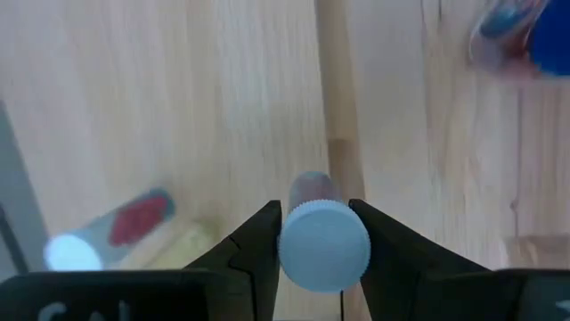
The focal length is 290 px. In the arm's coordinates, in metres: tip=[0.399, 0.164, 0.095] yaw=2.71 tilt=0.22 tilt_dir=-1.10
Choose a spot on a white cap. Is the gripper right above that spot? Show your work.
White cap: at (323, 239)
Where the gripper would land: (314, 213)
Gap right in the picture ≈ 0.005 m
Gap up in the picture ≈ 0.006 m, after correcting for the viewing angle (in raw pixels, the point is below the landing spot)
Picture right, in the arm's axes = (cos(yaw), sin(yaw)) = (cos(2.71), sin(2.71)) = (-0.908, 0.418)
Picture up, in the arm's axes = (-sin(yaw), cos(yaw)) = (-0.418, -0.908)
Move = gap right · picture right + gap up · picture up = 0.005 · (-0.908, 0.418) + 0.006 · (-0.418, -0.908) = (-0.007, -0.003) m
Goal = tip + move = (0.399, 0.164) + (-0.007, -0.003) = (0.392, 0.161) m
Distance to move = √((-0.007)² + (-0.003)²) = 0.008 m
Lined up (within 0.02 m)? 0.008 < 0.02, so yes
